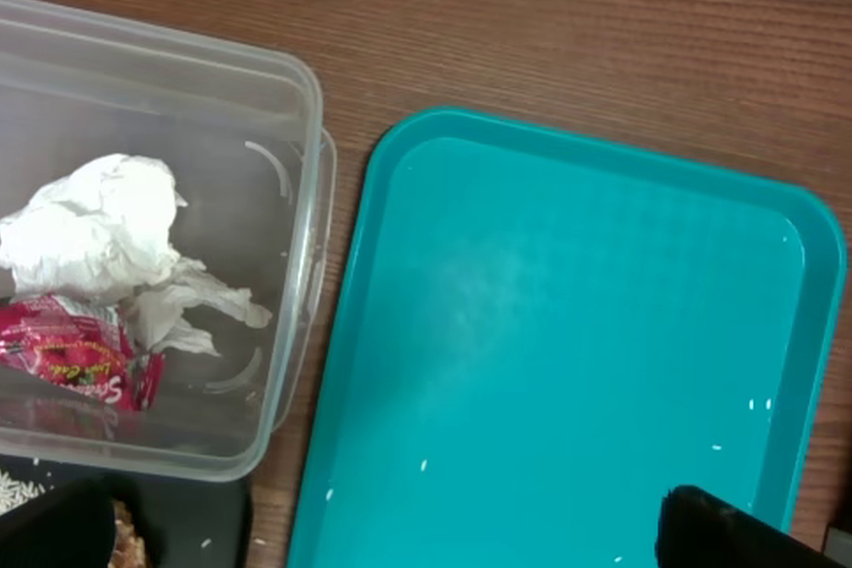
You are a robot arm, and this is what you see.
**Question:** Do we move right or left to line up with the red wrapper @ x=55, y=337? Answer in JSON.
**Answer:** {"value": "left"}

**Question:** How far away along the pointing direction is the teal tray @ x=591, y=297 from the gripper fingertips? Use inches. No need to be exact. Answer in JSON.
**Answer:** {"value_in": 10}

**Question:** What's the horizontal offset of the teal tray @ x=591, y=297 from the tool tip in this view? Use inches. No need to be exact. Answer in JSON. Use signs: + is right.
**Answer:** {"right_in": 5}

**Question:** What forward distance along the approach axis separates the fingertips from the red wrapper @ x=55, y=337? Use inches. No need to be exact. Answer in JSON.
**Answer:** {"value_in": 7}

